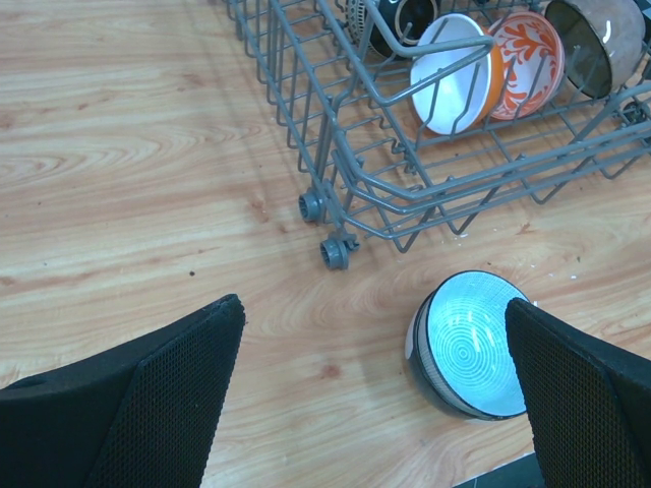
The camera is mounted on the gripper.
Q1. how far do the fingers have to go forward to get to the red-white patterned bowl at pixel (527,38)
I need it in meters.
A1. 0.398

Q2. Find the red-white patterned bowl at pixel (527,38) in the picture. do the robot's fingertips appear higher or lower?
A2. lower

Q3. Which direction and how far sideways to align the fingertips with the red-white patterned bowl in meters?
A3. right 0.158

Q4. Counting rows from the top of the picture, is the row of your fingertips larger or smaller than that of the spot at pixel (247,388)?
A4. smaller

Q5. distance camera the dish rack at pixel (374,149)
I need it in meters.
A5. 0.489

